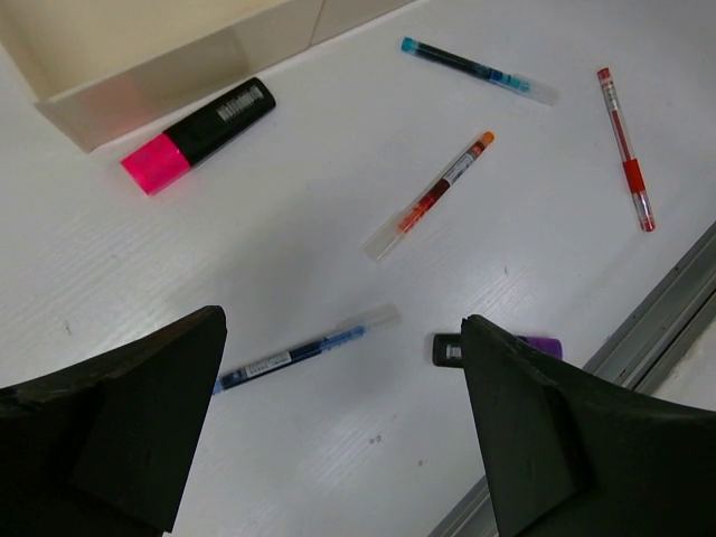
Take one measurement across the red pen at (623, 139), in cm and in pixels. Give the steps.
True size ≈ 14.9 cm
Endpoints: (603, 68), (649, 230)
Size in pixels = sqrt((649 - 603)^2 + (230 - 68)^2) = 168 px
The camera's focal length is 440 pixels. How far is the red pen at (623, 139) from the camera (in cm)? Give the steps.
Depth = focal length * true size / size in pixels = 440 * 14.9 / 168 = 39.0 cm
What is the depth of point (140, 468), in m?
0.094
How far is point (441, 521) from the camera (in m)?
0.325
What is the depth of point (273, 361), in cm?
28.9
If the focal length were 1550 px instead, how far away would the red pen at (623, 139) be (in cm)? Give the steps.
Depth = focal length * true size / size in pixels = 1550 * 14.9 / 168 = 137.5 cm
